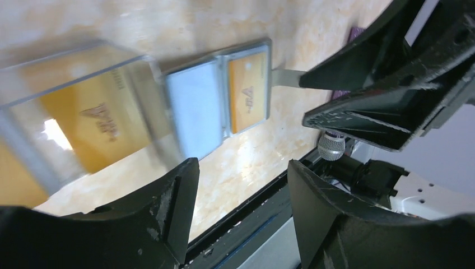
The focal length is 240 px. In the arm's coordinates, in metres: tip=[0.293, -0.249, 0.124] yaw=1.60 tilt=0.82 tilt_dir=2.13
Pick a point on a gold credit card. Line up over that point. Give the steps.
Gold credit card: at (248, 67)
Where the gripper would land: (169, 120)
Gap right in the picture: about 0.098 m
Gap up in the picture: about 0.030 m
Picture right, in the arm's axes = (cos(yaw), sin(yaw)) = (cos(1.60), sin(1.60)) = (-0.029, 1.000)
Picture up, in the arm's axes = (-sin(yaw), cos(yaw)) = (-1.000, -0.029)
Move = gap right * picture right + gap up * picture up = 0.098 * (-0.029, 1.000) + 0.030 * (-1.000, -0.029) = (-0.033, 0.097) m
New position = tip + move = (0.293, -0.249) + (-0.033, 0.097) = (0.260, -0.152) m
Distance to move = sqrt((-0.033)^2 + 0.097^2) = 0.102 m
Lined up before the move (within 0.02 m)? 0.102 >= 0.02, so no
